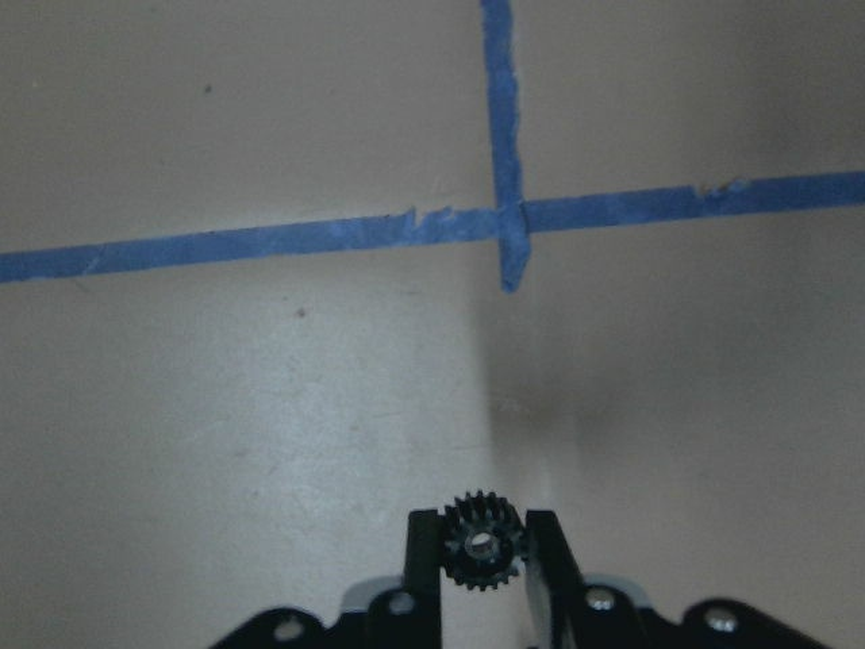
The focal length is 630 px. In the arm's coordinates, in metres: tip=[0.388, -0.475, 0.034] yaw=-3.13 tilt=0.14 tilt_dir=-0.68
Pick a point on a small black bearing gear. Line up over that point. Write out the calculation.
Small black bearing gear: pixel (484, 534)
Where the gripper would land: (481, 550)
Error right in the image ≈ 0.001 m
Error up in the image ≈ 0.005 m
Image right, in the arm's axes = (cos(yaw), sin(yaw)) = (cos(-3.13), sin(-3.13)) = (-1.000, -0.012)
Image up, in the arm's axes = (-sin(yaw), cos(yaw)) = (0.012, -1.000)
Move = error right * image right + error up * image up = 0.001 * (-1.000, -0.012) + 0.005 * (0.012, -1.000) = (-0.001, -0.005) m
Goal = tip + move = (0.388, -0.475) + (-0.001, -0.005) = (0.387, -0.480) m
Distance to move = sqrt((-0.001)^2 + (-0.005)^2) = 0.005 m
Lined up to begin with (within 0.02 m)? 0.005 < 0.02, so yes
